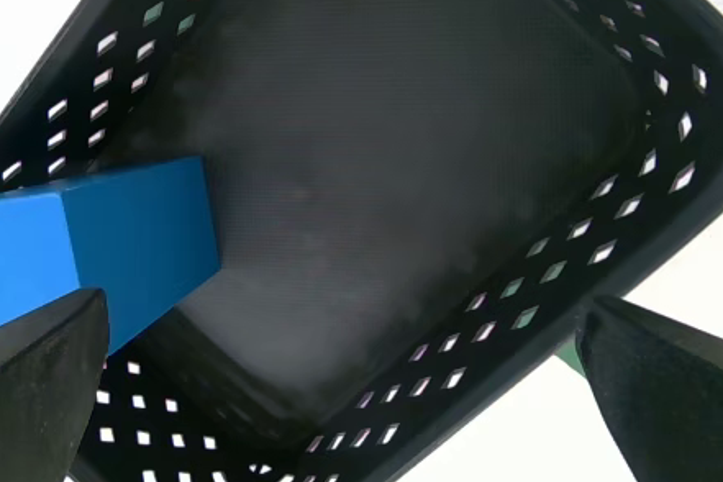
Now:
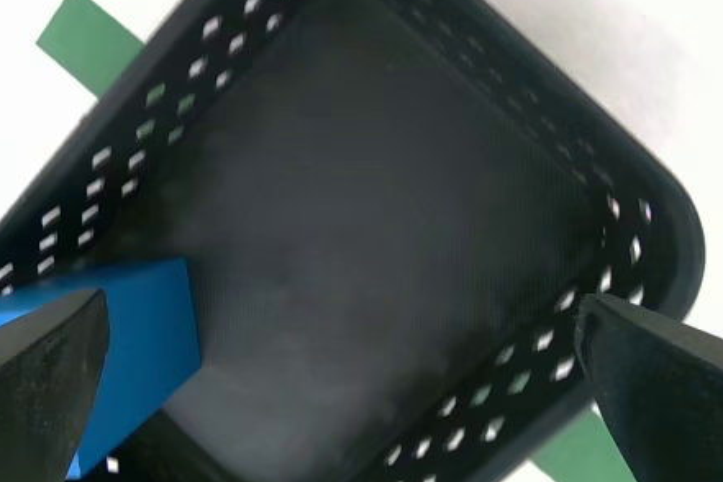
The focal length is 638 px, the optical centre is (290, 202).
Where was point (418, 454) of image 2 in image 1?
[446, 350]
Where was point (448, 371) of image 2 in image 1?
[477, 266]
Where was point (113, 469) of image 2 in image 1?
[134, 371]
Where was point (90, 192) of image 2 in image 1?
[98, 84]
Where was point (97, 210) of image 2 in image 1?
[106, 106]
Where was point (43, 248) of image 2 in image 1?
[51, 145]
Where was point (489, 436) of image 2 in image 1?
[521, 326]
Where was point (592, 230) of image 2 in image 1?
[636, 112]
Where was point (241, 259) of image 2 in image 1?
[259, 157]
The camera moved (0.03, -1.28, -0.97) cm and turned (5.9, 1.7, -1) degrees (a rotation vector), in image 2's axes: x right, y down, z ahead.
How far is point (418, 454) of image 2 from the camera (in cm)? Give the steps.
Match in image 1: (446, 350)
Lens distortion: small
Corrected for the turn = (446, 350) rotated by (-5.9, -1.7, 1) degrees = (427, 423)
Parallax in y = 423 - 454 = -31 px
Pixels from centre = 423 - 202 = 221 px
Depth = (focal length * move down - pixels from centre * move ahead) / parallax = (638 * (-1.28) - 221 * (-0.97)) / (-31) = (-816.64 - (-214.37)) / (-31) = -602.27 / (-31) = 19.4 cm
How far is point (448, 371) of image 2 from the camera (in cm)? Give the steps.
Match in image 1: (477, 266)
Lens distortion: small
Corrected for the turn = (477, 266) rotated by (-5.9, -1.7, 1) degrees = (458, 336)
Parallax in y = 336 - 371 = -35 px
Pixels from centre = 336 - 202 = 134 px
Depth = (focal length * move down - pixels from centre * move ahead) / parallax = (638 * (-1.28) - 134 * (-0.97)) / (-35) = (-816.64 - (-129.98)) / (-35) = -686.66 / (-35) = 19.6 cm
